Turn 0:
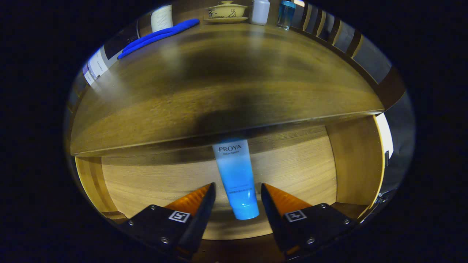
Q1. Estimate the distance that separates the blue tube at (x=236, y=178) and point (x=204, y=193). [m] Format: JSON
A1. {"result_m": 0.041}

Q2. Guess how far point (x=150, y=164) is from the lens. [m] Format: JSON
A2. {"result_m": 0.147}

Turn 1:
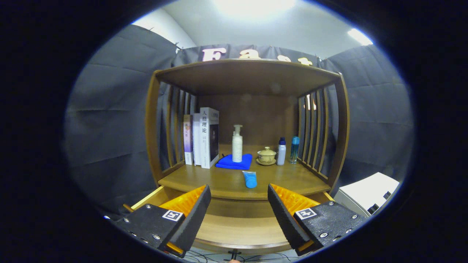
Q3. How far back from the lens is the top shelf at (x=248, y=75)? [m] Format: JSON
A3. {"result_m": 0.307}

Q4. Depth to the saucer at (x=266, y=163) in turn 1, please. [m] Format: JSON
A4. {"result_m": 0.482}

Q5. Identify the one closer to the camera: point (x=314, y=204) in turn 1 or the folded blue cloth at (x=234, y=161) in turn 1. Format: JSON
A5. {"result": "point (x=314, y=204) in turn 1"}

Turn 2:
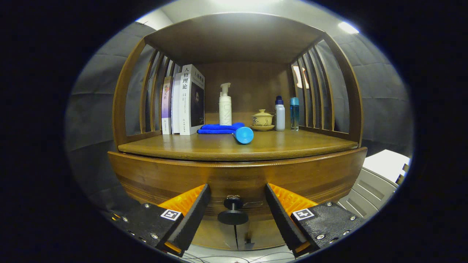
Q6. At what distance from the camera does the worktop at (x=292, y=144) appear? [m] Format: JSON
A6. {"result_m": 0.196}

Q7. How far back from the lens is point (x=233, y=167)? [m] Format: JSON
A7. {"result_m": 0.143}

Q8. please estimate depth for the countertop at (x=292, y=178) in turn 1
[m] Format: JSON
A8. {"result_m": 0.345}

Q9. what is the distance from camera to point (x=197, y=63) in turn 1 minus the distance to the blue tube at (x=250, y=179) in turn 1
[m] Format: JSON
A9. {"result_m": -0.085}

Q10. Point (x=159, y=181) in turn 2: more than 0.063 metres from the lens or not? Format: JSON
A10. {"result": true}

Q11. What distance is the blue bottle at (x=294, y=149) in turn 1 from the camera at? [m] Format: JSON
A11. {"result_m": 0.494}

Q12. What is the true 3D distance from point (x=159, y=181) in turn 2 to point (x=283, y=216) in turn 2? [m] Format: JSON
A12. {"result_m": 0.175}

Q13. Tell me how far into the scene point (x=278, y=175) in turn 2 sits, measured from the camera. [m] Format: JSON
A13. {"result_m": 0.144}

